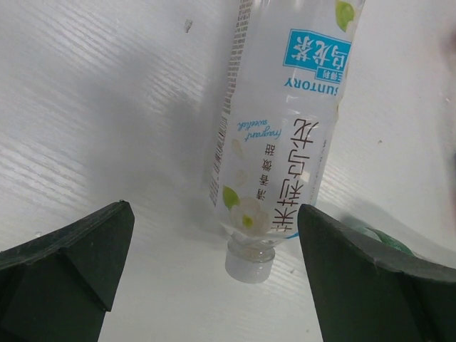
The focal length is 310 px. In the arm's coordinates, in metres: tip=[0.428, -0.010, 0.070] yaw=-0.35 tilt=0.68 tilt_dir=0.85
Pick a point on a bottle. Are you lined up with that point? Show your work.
Bottle: pixel (293, 35)
Going straight down, the gripper lands at: (192, 176)
Gap right in the picture: about 0.037 m
Gap up in the picture: about 0.080 m
Picture right, in the arm's axes = (cos(yaw), sin(yaw)) = (cos(-0.35), sin(-0.35)) = (0.939, -0.343)
Picture up, in the arm's axes = (-sin(yaw), cos(yaw)) = (0.343, 0.939)
Move = gap right * picture right + gap up * picture up = 0.037 * (0.939, -0.343) + 0.080 * (0.343, 0.939) = (0.062, 0.062) m
Goal = tip + move = (0.428, -0.010) + (0.062, 0.062) = (0.490, 0.052) m
Distance to move = sqrt(0.062^2 + 0.062^2) = 0.088 m
Lined up (within 0.02 m)? 0.088 >= 0.02, so no
